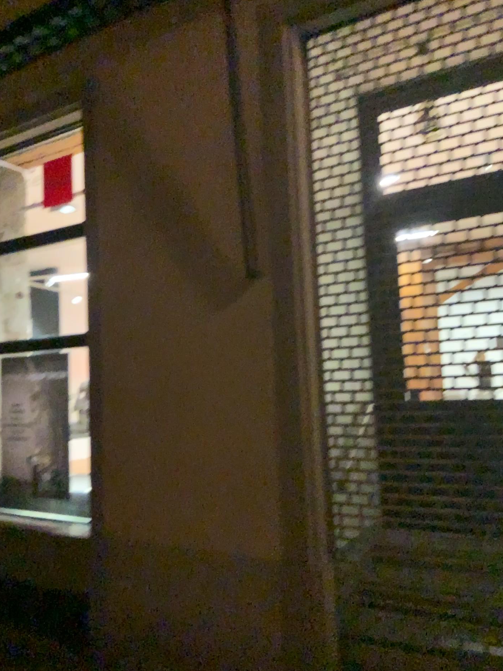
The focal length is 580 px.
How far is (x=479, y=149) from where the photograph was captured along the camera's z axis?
2912mm

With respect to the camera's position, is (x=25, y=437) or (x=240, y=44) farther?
(x=25, y=437)

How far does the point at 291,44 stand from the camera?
331cm

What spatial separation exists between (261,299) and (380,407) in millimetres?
889

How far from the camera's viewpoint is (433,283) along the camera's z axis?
2.99 meters

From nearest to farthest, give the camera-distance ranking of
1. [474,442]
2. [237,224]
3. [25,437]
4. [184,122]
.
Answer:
[474,442], [237,224], [184,122], [25,437]

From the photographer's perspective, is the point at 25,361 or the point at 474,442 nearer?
the point at 474,442

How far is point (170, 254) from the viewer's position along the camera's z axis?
3689mm

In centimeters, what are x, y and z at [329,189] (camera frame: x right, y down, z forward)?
(45, -84, 334)

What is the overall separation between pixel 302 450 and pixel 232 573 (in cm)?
85

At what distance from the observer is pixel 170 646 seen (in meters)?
3.50

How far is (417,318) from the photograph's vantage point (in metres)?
3.03

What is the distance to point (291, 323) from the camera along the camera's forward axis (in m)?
3.28

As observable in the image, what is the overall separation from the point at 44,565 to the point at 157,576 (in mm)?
957

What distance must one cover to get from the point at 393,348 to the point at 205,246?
1.30 meters

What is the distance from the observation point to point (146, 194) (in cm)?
381

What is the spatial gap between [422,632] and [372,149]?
2.57m

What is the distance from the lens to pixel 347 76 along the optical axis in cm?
331

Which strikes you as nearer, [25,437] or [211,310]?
[211,310]

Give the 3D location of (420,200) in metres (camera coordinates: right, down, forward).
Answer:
(0.89, -0.71, 3.04)

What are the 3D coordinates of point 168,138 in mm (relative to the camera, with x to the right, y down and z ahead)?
(-542, -1278, 3739)

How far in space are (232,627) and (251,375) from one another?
1443 millimetres

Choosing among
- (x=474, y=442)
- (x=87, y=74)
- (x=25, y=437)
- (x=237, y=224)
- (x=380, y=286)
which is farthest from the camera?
(x=25, y=437)
